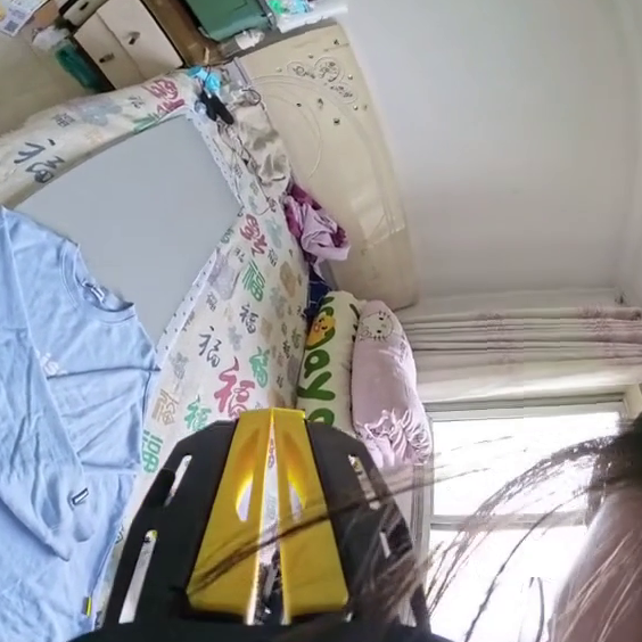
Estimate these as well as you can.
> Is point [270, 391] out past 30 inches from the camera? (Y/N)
Y
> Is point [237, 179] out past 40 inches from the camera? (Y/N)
Y
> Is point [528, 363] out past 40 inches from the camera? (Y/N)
Y
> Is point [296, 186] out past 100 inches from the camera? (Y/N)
N
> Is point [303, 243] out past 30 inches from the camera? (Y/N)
Y
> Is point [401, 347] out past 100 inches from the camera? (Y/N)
N
